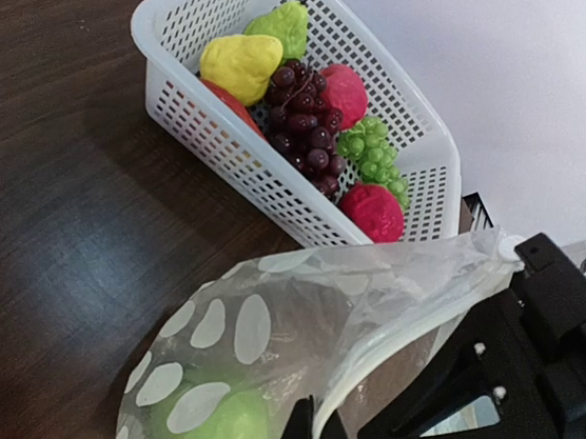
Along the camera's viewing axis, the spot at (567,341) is 8 centimeters out.
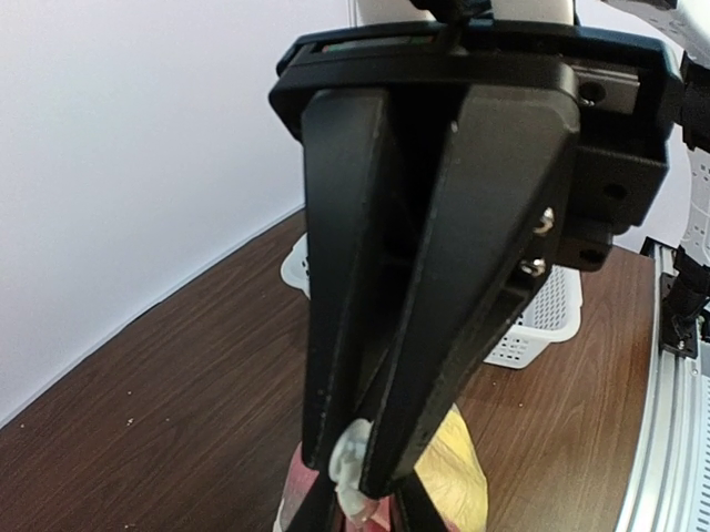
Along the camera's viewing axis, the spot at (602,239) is 9 centimeters out.
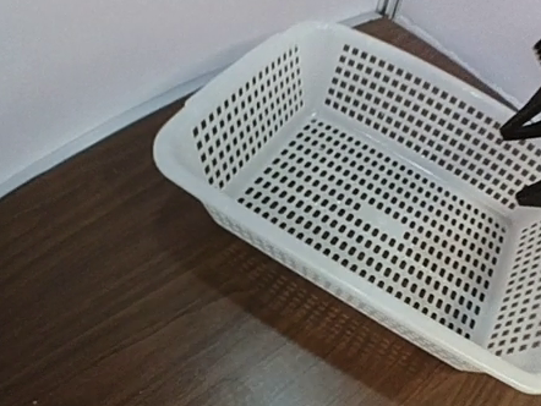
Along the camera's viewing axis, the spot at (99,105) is 44 centimeters out.
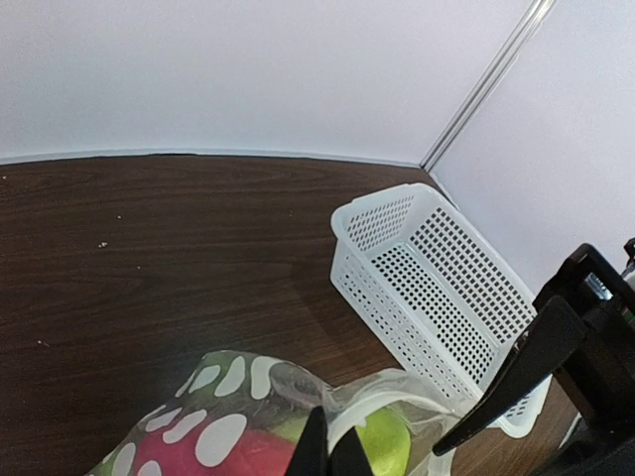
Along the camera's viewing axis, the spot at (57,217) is 32 centimeters out.
